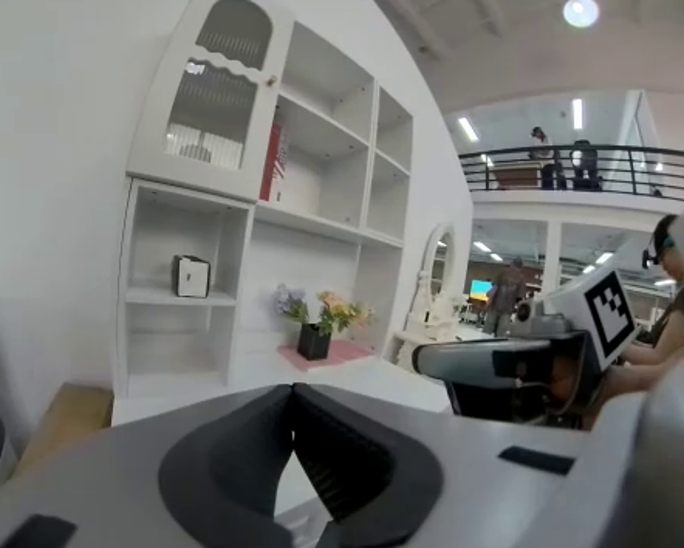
Say which is nearer to the lens: the spot at pixel [413, 294] or the spot at pixel [348, 349].

The spot at pixel [348, 349].

How much more remote from the camera is the spot at pixel [390, 220] than the spot at pixel [167, 175]?

Around 70.1 cm.

Quick one: depth of the spot at pixel [489, 127]?

Around 391.3 cm.

How far is the spot at pixel [127, 305] from me, looking through this camera?

Around 36.3 cm.

What is the distance between the camera and the spot at pixel [318, 206]?

Around 96.8 cm.

